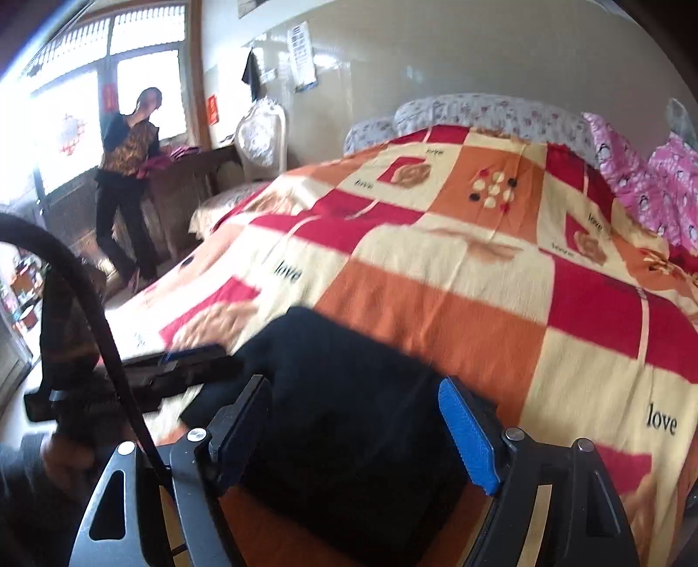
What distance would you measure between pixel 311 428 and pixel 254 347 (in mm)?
91

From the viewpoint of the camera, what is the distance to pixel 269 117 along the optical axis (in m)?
1.255

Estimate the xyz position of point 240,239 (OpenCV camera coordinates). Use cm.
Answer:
(-19.9, -12.6, 45.4)

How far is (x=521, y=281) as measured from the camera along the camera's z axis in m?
0.242

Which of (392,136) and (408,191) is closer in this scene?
(408,191)

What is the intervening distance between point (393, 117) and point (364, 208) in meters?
0.662

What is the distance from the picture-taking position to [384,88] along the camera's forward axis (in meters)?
1.018

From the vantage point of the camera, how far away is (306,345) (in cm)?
20.2

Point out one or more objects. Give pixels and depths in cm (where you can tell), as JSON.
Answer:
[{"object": "wooden cabinet", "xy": [192, 192], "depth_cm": 157.3}, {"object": "person", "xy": [127, 175]}]

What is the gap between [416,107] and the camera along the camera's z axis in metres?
0.795

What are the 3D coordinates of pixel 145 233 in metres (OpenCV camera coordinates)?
(-1.369, -0.503, 1.369)

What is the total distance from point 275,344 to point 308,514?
0.131m

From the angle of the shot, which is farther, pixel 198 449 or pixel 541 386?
pixel 541 386

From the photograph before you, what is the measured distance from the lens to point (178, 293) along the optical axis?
0.386 meters

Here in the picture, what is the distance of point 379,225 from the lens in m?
0.368

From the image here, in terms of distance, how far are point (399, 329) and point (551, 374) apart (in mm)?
157

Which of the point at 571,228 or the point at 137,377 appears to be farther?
the point at 571,228

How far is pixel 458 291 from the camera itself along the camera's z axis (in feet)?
0.874
